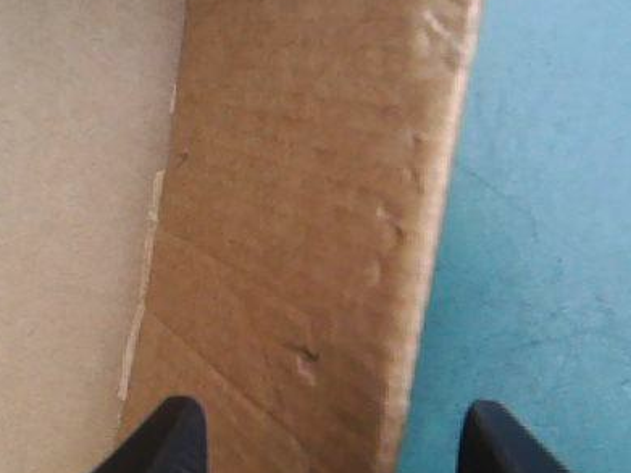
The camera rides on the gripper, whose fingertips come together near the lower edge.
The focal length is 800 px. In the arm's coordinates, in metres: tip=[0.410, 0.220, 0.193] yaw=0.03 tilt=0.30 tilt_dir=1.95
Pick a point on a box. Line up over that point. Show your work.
Box: pixel (71, 228)
Spot straight below the gripper: (334, 445)
Gap right in the image ≈ -0.082 m
Gap up in the image ≈ 0.028 m
Image right, in the arm's axes = (cos(yaw), sin(yaw)) = (cos(0.03), sin(0.03)) = (1.000, 0.030)
Image up, in the arm's axes = (-sin(yaw), cos(yaw)) = (-0.030, 1.000)
Move = gap right × image right + gap up × image up = -0.082 × (1.000, 0.030) + 0.028 × (-0.030, 1.000) = (-0.083, 0.026) m
Target = tip + move = (0.410, 0.220) + (-0.083, 0.026) = (0.327, 0.246) m
Distance to move = √((-0.083)² + 0.026²) = 0.087 m
Lined up to begin with (within 0.02 m)? 0.087 ≥ 0.02, so no
